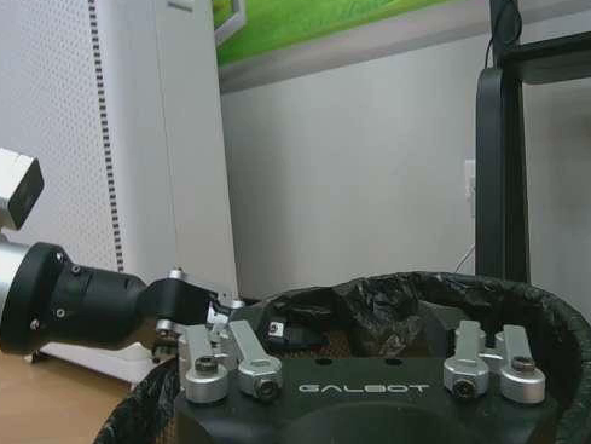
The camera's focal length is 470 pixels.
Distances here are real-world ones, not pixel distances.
dist point x=108, y=15 to point x=99, y=165? Answer: roughly 11.0 inches
What is the direct line distance between point x=317, y=143 and point x=33, y=148? Answer: roughly 26.0 inches
Which object has the greater depth, point x=108, y=15 or point x=273, y=34? Answer: point x=273, y=34
Figure out whether point x=34, y=98 or point x=317, y=143 is nearer the camera. Answer: point x=34, y=98
Does point x=15, y=22 lie beyond 80 inches of the camera? Answer: no
Okay, point x=99, y=165 versus point x=33, y=148: which one's closer to the camera? Answer: point x=99, y=165
Point x=273, y=34 to point x=34, y=98, how far? Answer: roughly 24.0 inches
